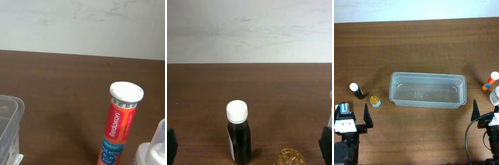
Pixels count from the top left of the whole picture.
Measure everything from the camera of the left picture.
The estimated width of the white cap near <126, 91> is 3.5 centimetres.
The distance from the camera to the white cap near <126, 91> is 19.9 centimetres.
